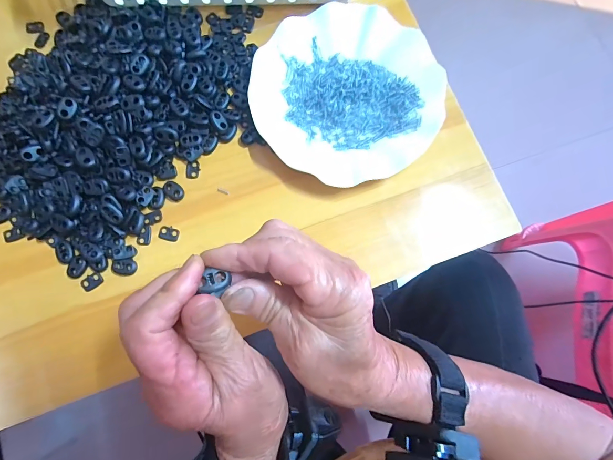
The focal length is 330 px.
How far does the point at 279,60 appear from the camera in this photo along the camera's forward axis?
1.100ft

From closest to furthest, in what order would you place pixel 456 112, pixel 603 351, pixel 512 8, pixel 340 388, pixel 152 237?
1. pixel 340 388
2. pixel 152 237
3. pixel 456 112
4. pixel 603 351
5. pixel 512 8

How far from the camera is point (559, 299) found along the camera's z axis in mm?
689

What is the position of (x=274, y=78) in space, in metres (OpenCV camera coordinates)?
(-0.032, -0.151, 0.332)

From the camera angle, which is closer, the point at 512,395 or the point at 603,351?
the point at 512,395

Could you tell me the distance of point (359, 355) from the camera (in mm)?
161

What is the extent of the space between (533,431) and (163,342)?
9.35 inches

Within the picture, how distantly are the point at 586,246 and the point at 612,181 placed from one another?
2.010 feet

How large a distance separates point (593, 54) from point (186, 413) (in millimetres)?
1361

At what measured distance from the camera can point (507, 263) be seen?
0.783m

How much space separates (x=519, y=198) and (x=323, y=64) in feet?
3.733

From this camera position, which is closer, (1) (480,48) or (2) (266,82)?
(2) (266,82)

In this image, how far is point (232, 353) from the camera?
0.549 ft

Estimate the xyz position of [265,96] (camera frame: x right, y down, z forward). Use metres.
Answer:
(-0.041, -0.130, 0.323)

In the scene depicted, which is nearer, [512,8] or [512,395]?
[512,395]

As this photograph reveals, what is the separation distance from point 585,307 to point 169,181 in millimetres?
647

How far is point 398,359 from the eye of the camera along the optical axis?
19.7 centimetres

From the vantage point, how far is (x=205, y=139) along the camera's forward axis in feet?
1.050

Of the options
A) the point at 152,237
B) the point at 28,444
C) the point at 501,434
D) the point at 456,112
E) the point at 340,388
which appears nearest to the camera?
the point at 340,388

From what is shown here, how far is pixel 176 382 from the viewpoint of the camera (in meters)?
0.146

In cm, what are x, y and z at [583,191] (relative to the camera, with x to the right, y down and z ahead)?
(86.5, -11.7, 106.3)

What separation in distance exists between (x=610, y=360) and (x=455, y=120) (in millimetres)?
435

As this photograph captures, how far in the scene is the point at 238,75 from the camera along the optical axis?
341mm
